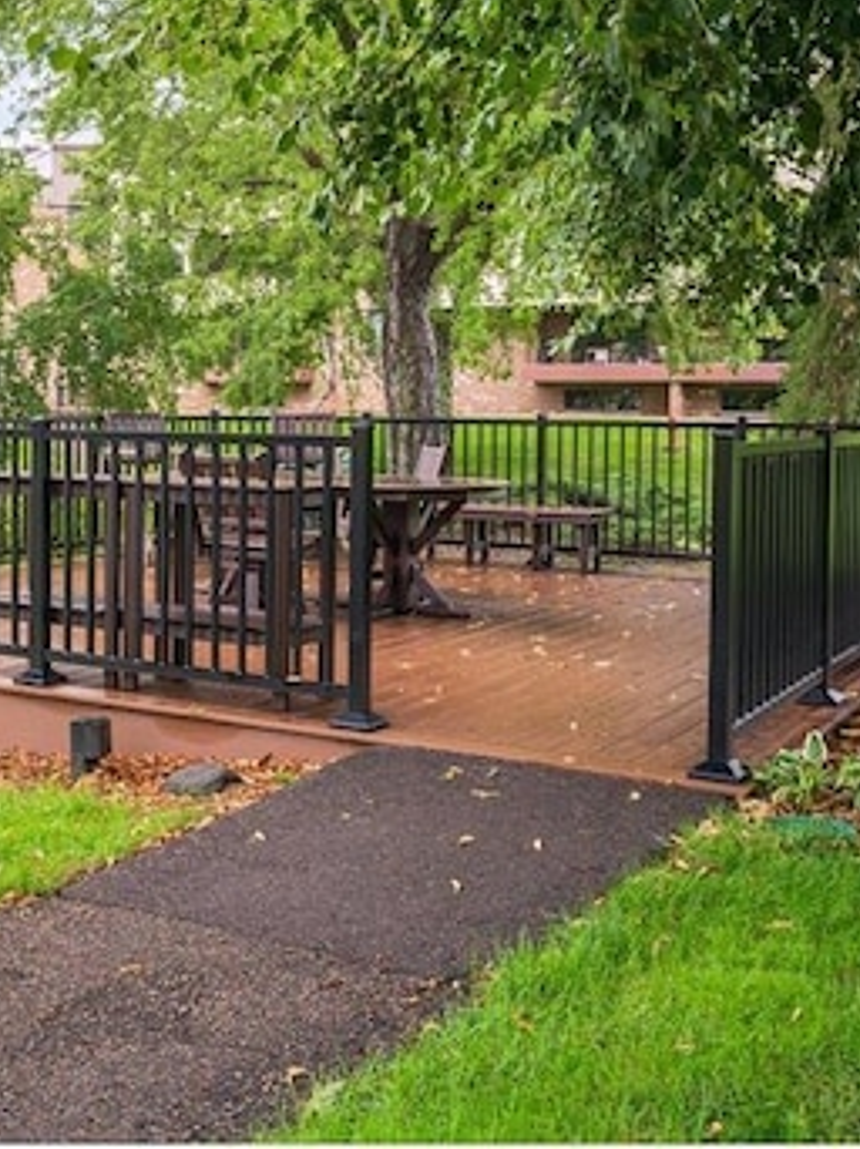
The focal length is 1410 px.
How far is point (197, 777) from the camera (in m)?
5.109
